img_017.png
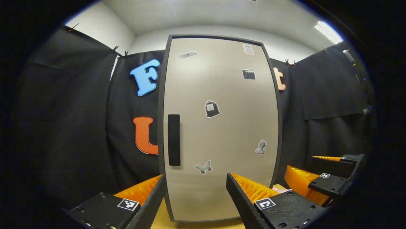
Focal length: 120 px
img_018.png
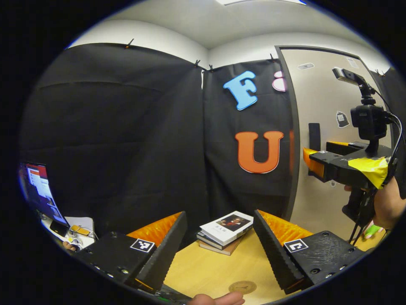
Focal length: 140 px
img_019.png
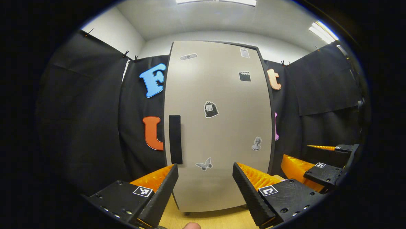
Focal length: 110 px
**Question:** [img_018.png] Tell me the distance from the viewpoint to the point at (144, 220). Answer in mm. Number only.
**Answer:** 643

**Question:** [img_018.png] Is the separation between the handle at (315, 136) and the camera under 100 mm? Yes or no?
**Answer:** no

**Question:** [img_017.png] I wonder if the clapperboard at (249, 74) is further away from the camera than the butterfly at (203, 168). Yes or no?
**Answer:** yes

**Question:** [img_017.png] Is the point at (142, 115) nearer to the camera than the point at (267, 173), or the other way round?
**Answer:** point at (267, 173)

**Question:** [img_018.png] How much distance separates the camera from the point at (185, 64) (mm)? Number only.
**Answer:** 838

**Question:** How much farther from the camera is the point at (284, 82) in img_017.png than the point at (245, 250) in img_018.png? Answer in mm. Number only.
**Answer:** 449

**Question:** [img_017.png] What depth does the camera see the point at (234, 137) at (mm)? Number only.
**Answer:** 300

